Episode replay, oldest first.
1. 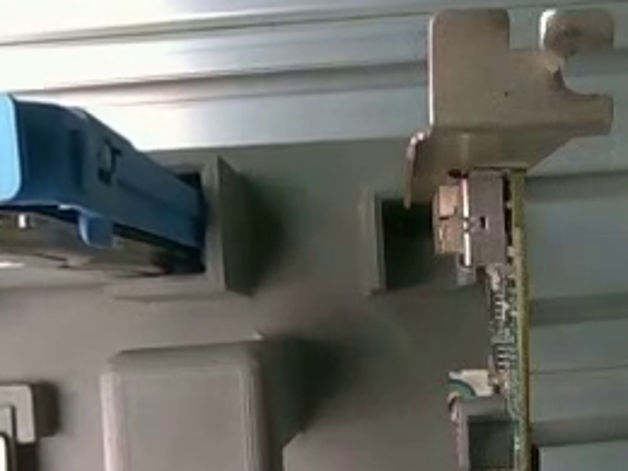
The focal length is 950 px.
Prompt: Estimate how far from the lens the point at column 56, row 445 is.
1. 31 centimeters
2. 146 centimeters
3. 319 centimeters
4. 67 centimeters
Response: 1.

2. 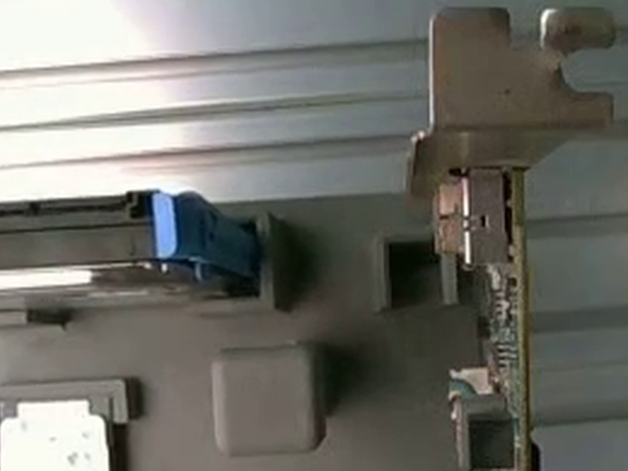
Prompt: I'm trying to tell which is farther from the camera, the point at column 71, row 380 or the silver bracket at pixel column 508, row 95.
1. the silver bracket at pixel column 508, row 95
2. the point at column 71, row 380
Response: 2.

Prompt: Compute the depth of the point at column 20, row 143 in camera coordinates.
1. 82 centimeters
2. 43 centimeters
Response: 2.

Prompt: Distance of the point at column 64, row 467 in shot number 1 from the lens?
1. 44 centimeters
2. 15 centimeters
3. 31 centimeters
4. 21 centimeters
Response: 3.

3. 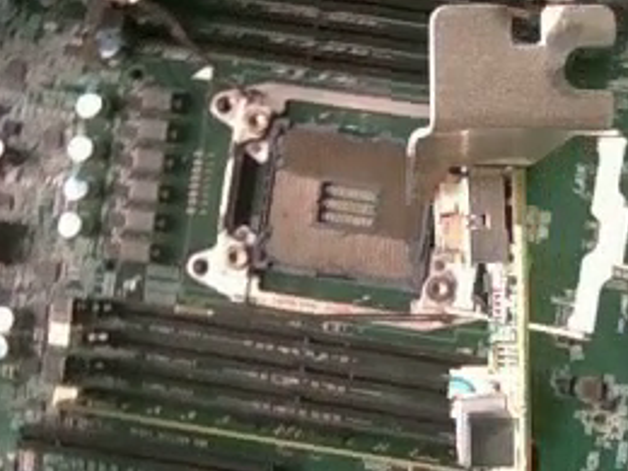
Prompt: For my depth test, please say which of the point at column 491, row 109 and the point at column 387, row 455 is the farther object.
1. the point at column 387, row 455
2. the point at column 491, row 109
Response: 1.

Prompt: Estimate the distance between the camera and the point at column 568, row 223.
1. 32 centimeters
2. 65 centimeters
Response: 1.

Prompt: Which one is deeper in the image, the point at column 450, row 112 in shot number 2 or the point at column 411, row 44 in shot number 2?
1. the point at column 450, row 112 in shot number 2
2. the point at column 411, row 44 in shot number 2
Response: 2.

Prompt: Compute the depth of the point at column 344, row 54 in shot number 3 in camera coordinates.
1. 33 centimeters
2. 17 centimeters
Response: 1.

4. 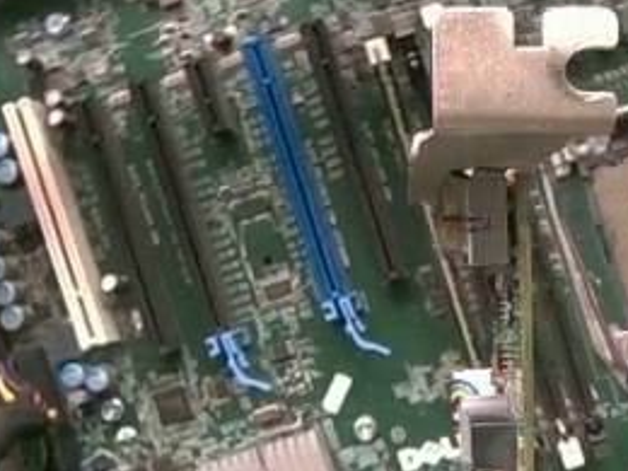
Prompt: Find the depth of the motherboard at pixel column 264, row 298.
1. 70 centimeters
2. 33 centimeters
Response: 2.

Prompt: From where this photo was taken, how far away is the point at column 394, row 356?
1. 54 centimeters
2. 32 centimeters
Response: 2.

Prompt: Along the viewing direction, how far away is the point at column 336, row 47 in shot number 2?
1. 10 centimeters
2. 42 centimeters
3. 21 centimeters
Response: 2.

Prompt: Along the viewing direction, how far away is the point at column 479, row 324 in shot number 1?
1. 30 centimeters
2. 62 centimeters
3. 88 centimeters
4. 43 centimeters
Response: 1.

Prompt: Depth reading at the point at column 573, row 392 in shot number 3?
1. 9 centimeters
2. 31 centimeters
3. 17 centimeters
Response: 2.

